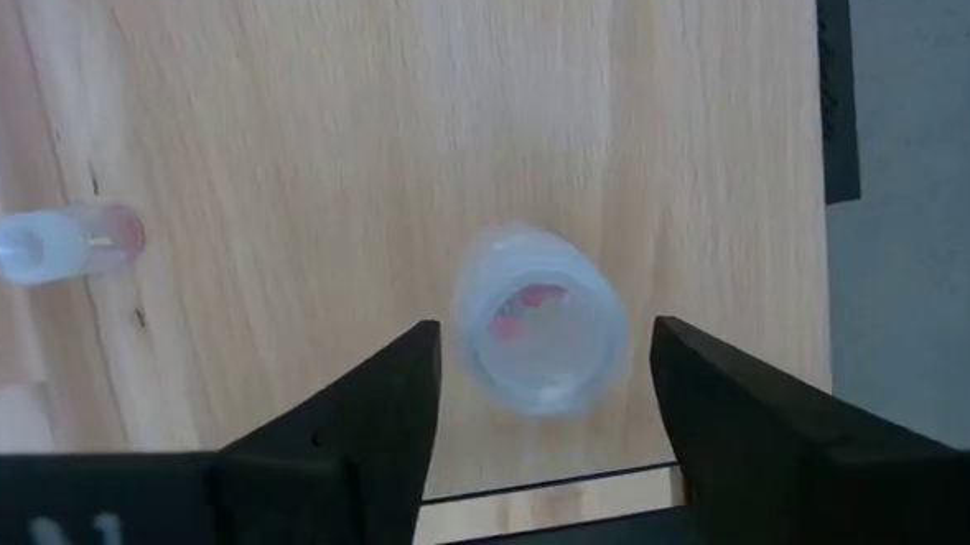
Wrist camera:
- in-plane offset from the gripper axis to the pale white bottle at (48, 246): left: 8.2 inches and down: 1.0 inches
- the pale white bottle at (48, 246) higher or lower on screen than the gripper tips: higher
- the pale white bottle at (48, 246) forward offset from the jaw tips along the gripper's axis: 4.9 inches
